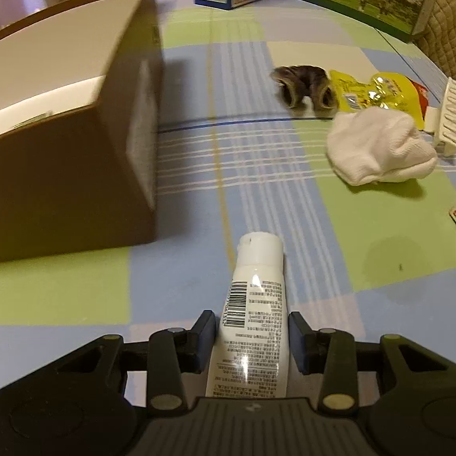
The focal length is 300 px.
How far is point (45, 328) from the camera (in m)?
0.162
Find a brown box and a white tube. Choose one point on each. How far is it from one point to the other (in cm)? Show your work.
Brown box: at (38, 174), depth: about 11.3 cm
White tube: at (251, 351), depth: about 13.3 cm
Gap across the image: about 13.4 cm
Depth gap = 13.3 - 11.3 = 2.0 cm
Distance = sqrt(gap across the image^2 + depth gap^2) = sqrt(13.4^2 + 2.0^2) = 13.5 cm
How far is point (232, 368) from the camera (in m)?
0.129
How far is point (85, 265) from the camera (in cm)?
18.6
